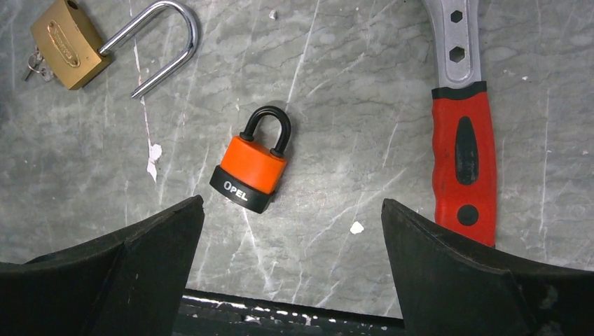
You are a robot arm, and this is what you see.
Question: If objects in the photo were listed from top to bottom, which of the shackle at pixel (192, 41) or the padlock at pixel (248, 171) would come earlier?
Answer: The shackle.

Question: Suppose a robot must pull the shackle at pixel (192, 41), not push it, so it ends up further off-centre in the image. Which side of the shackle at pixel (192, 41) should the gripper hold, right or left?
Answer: Left.

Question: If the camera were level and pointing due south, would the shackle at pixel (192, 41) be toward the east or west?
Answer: East.

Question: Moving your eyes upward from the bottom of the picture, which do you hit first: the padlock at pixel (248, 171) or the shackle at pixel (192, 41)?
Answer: The padlock.

